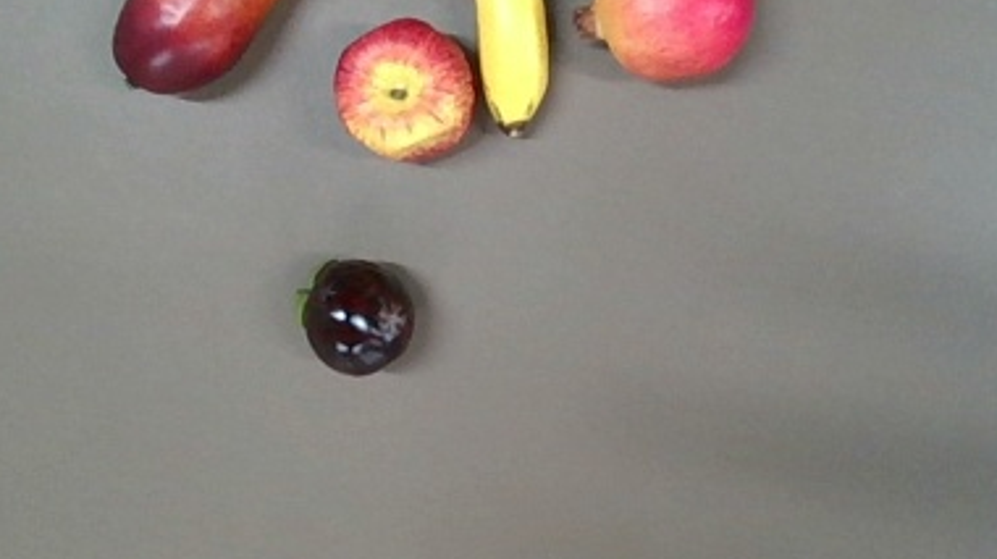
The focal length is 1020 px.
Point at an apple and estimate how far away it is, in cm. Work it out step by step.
Pixel: (402, 77)
Edge pixels: (334, 90), (476, 90)
Span in pixels = 476 - 334 = 142 px
Actual span ≈ 7.1 cm
Depth = focal length · actual span / span in pixels = 1020 · 7.1 / 142 = 51.0 cm
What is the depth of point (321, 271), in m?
0.549
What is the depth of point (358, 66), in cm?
50.5
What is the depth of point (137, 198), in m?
0.590
